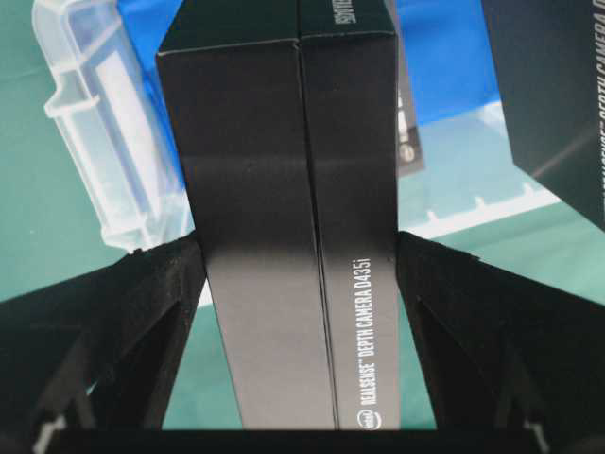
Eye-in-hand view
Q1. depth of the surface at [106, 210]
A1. 331 millimeters

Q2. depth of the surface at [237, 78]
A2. 131 millimeters

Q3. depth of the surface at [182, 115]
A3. 136 millimeters

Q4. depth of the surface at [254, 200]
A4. 149 millimeters

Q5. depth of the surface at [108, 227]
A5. 336 millimeters

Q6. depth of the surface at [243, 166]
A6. 144 millimeters

